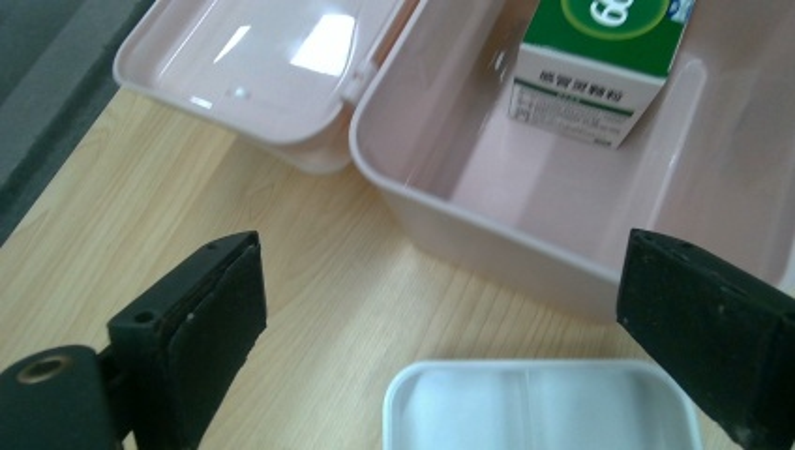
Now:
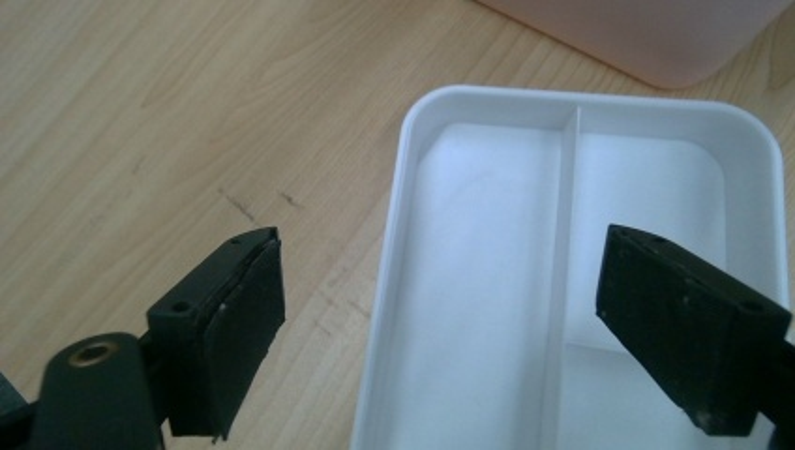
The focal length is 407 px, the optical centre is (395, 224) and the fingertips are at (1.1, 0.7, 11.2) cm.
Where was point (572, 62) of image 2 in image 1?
[517, 301]
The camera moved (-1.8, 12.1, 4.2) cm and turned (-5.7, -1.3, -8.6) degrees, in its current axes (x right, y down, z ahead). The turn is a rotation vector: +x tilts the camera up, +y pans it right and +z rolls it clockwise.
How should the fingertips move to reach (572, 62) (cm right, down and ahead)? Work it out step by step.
Match in image 1: (517, 301)
Lens distortion: small
With the camera's turn undone = (517, 301) rotated by (5.7, 1.3, 8.6) degrees = (515, 278)
Disparity in y = 278 - 62 = 216 px
Pixels from centre = 278 - 224 = 54 px
Depth = (focal length · move down - pixels from centre · move ahead) / disparity = (407 · 12.1 - 54 · 4.2) / 216 = (4924.7 - 226.8) / 216 = 4697.9 / 216 = 21.7 cm
Right of the camera = (x - centre x) · depth / focal length = (572 - 395) · 21.7 / 407 = 9.4 cm
Down from the camera = (y - centre y) · depth / focal length = (62 - 224) · 21.7 / 407 = -8.6 cm
Offset = (right, down, depth) - fingertips = (9.4, -8.6, 21.7) - (1.1, 0.7, 11.2) = (8.3, -9.3, 10.5) cm
Between the fingers? no
